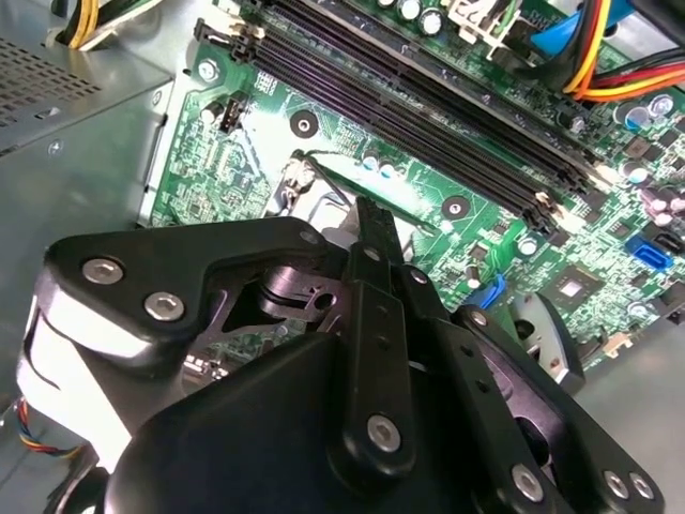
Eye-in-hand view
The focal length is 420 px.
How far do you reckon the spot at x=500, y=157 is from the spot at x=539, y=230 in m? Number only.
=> 0.034
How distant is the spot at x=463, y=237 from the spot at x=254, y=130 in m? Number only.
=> 0.106
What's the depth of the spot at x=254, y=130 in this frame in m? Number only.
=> 0.182
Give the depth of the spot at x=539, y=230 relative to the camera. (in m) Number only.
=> 0.174
